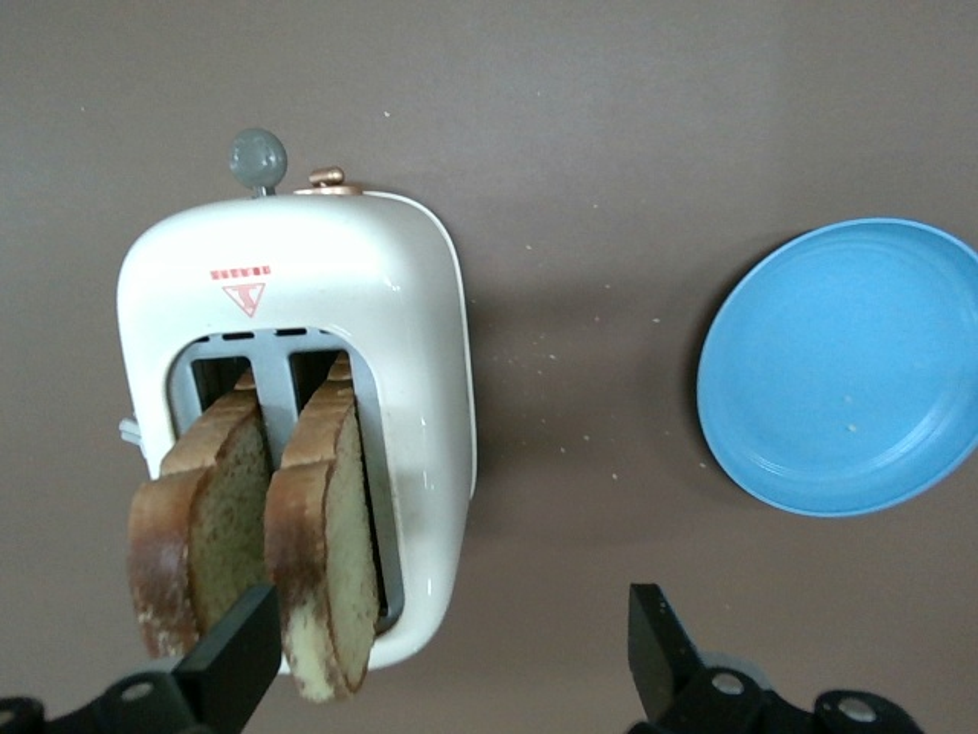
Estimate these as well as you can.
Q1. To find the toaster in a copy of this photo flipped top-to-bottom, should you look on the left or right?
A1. left

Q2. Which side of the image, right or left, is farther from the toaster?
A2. right

